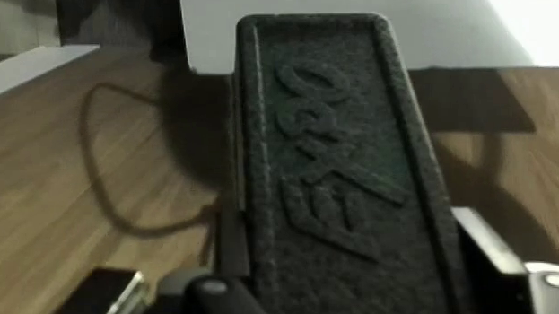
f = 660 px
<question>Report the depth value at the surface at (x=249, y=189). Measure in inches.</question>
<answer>6.2</answer>
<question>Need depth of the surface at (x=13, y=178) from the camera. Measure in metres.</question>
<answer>0.682</answer>
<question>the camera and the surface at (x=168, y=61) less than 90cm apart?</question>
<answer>No.</answer>
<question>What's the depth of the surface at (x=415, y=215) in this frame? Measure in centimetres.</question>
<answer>15.6</answer>
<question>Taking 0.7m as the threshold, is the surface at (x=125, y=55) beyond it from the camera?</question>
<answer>Yes.</answer>
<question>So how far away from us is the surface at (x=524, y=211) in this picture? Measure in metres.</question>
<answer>0.582</answer>
